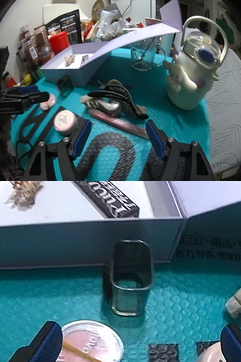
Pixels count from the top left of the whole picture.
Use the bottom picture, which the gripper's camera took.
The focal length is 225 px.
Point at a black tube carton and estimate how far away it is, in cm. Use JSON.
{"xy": [106, 192], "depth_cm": 24.4}
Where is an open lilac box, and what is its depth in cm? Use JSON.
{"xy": [67, 243], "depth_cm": 17.9}
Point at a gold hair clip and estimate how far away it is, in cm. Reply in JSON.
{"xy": [27, 185], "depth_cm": 22.9}
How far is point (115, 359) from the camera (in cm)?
14.8
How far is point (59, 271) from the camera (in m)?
0.199
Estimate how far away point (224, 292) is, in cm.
20.8
